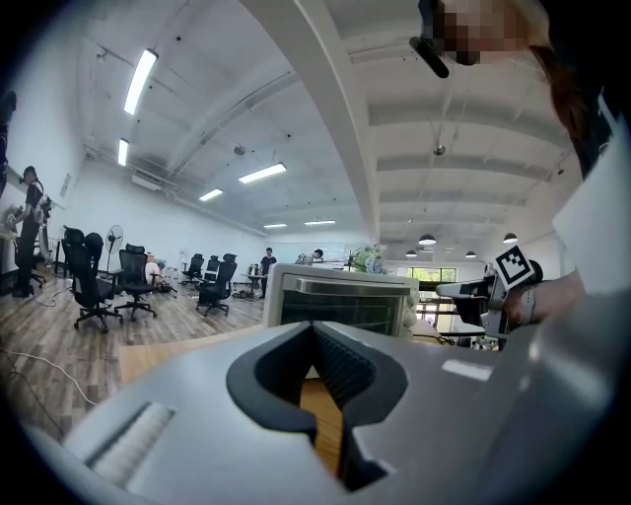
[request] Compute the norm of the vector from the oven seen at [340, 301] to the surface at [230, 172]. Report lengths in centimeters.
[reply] Somewhere around 482.3 centimeters.
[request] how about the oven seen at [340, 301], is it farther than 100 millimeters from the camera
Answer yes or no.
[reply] yes
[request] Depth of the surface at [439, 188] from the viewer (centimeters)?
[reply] It's roughly 350.7 centimeters from the lens.
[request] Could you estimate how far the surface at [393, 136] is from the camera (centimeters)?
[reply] 240.1 centimeters.
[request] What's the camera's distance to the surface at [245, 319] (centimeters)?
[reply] 242.5 centimeters from the camera.
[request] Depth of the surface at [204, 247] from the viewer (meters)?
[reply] About 4.458 meters from the camera.
